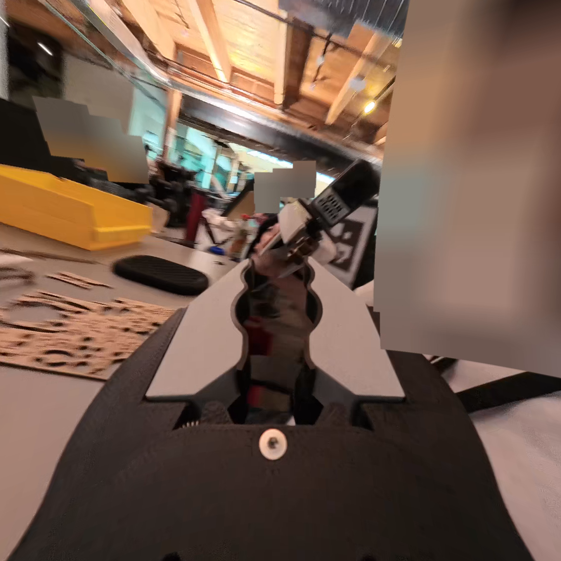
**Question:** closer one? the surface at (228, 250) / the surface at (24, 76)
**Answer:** The surface at (228, 250)

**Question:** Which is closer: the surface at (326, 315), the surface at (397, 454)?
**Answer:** The surface at (397, 454)

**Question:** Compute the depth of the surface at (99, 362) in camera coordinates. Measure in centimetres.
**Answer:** 24.8cm

